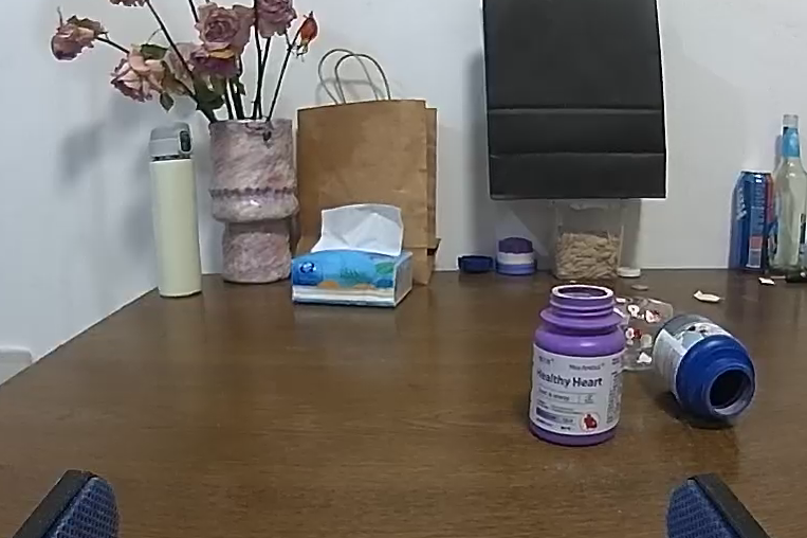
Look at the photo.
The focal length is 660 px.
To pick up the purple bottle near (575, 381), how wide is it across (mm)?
61 mm

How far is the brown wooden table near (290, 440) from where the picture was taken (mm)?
444 mm

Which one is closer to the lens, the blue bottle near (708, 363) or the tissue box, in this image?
The blue bottle

